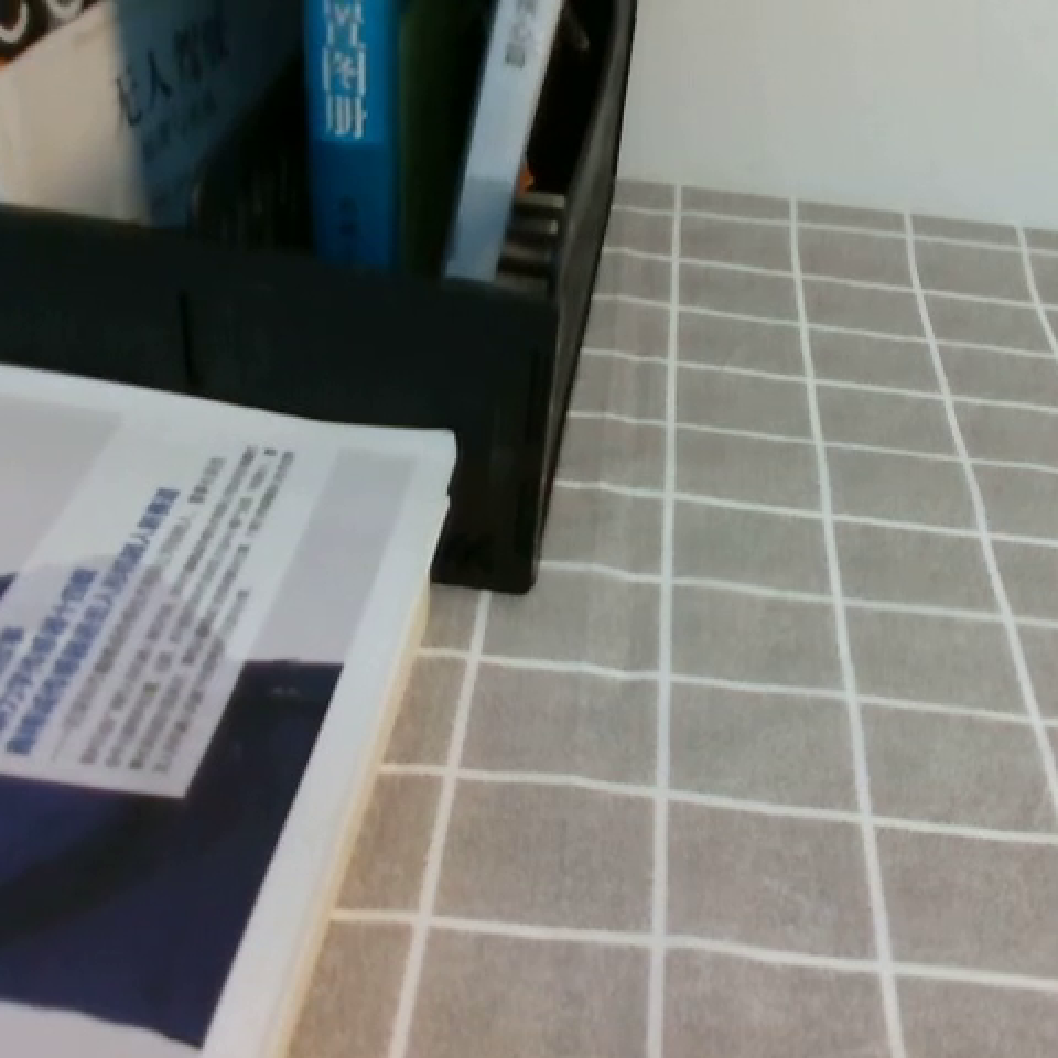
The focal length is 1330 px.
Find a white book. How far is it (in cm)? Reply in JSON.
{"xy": [492, 208], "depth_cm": 36.0}
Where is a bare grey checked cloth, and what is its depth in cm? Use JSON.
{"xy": [957, 541], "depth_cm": 40.9}
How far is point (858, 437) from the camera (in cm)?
44.6
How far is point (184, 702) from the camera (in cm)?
25.9
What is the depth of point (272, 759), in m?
0.251
